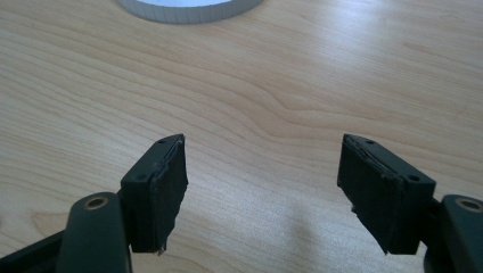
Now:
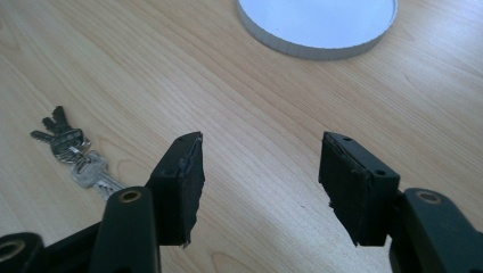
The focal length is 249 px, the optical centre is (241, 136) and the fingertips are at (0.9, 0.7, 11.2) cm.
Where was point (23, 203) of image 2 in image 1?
out of view
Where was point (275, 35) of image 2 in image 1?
[157, 5]
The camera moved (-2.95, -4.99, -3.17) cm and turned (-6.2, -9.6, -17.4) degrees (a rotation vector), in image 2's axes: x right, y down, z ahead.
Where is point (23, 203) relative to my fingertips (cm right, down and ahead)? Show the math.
In image 1: out of view, so can't triangulate
Depth by eye ≈ 17.9 cm
Right of the camera ≈ -15.8 cm
Down from the camera ≈ 4.9 cm
Offset = (right, down, depth) − fingertips = (-15.8, 4.9, 17.9) − (0.9, 0.7, 11.2) = (-16.7, 4.2, 6.7) cm
If I closed now, would that point be between the fingertips? no
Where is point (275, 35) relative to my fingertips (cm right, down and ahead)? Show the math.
In image 1: (157, 5)
Lens distortion: small
Corrected for the turn = (157, 5) rotated by (6.2, 9.6, 17.4) degrees = (245, -41)
Parallax in y = -41 − 35 = -76 px
Pixels from centre = -41 − 136 = -177 px
Depth = (focal length × move down − pixels from centre × move ahead) / parallax = (249 × (-4.99) − (-177) × (-3.17)) / (-76) = (-1242.51 − 561.09) / (-76) = -1803.6 / (-76) = 23.7 cm
Right of the camera = (x − centre x) × depth / focal length = (275 − 241) × 23.7 / 249 = 3.2 cm
Down from the camera = (y − centre y) × depth / focal length = (35 − 136) × 23.7 / 249 = -9.6 cm
Offset = (right, down, depth) − fingertips = (3.2, -9.6, 23.7) − (0.9, 0.7, 11.2) = (2.3, -10.3, 12.5) cm
If I closed now, would that point be between the fingertips? no
